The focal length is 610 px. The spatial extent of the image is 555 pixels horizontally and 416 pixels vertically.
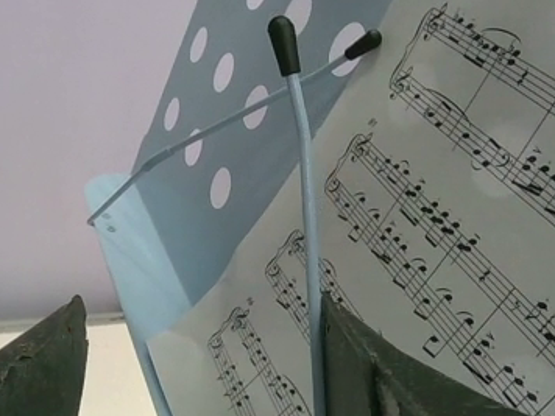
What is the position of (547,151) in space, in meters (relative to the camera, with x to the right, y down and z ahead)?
(0.067, -0.014, 0.158)

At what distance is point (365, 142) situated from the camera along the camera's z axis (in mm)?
214

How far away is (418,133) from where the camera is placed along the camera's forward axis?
19.5cm

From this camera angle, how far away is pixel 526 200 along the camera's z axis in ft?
0.524

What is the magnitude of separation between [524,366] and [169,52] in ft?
2.338

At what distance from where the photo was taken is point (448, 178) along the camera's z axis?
18.2 centimetres

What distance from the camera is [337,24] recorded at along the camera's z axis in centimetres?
24.2

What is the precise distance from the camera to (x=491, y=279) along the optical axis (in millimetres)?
163

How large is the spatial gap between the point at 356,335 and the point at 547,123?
0.080m

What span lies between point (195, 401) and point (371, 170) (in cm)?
11.2

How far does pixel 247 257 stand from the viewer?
25.0 cm

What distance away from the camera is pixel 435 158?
0.615 ft

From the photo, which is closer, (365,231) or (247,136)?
(365,231)

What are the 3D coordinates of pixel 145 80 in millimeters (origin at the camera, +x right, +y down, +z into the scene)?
(-173, -167, 796)

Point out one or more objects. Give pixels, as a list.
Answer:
- wire retainer [312,251]

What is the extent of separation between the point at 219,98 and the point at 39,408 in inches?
8.96

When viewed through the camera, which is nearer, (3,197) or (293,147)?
(293,147)

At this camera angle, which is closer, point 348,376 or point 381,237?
point 348,376
